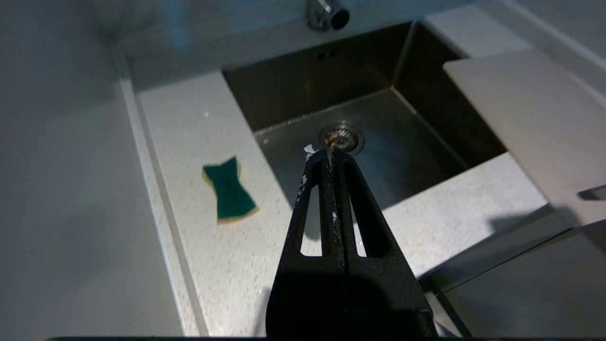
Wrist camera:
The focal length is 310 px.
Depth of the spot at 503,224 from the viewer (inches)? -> Around 17.9 in.
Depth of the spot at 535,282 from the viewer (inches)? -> Around 28.9 in.
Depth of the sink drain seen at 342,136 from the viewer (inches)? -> Around 32.0 in.
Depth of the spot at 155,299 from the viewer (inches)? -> Around 11.3 in.
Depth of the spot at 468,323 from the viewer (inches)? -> Around 40.4 in.
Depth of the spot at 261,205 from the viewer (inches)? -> Around 17.8 in.
